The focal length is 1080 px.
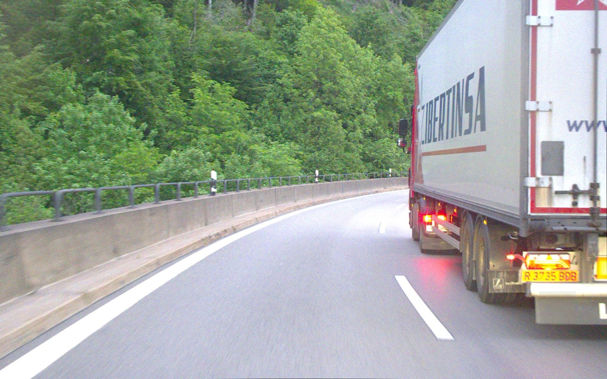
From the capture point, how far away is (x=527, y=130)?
9843 mm

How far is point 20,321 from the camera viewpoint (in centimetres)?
989

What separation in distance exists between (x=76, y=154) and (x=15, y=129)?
235 inches

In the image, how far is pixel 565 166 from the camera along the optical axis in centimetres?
874

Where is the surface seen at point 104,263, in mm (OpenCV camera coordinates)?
(-2794, 1103, 15398)

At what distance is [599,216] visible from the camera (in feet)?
28.7

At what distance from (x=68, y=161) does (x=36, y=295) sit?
2211 inches

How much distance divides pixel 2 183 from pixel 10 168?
9389mm

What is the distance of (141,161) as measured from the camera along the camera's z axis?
229ft

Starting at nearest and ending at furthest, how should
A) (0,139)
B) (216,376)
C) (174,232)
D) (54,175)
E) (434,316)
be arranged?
(216,376)
(434,316)
(174,232)
(54,175)
(0,139)

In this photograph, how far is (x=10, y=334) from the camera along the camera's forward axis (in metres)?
9.07

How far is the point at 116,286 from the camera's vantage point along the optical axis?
12.9 m

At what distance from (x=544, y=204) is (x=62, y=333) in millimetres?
4500

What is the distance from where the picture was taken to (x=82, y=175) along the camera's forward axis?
66.7 meters

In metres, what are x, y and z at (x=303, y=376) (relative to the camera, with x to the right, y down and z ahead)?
(0.01, 1.43, 8.15)

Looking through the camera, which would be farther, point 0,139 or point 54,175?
point 0,139

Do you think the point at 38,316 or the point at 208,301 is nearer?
the point at 38,316

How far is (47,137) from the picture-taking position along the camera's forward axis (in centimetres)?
7552

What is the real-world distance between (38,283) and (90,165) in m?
56.4

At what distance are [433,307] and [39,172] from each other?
196 feet

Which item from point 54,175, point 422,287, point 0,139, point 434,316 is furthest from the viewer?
point 0,139

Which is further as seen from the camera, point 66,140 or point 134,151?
point 66,140

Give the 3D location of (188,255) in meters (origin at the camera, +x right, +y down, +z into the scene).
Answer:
(-1.93, 1.18, 18.57)
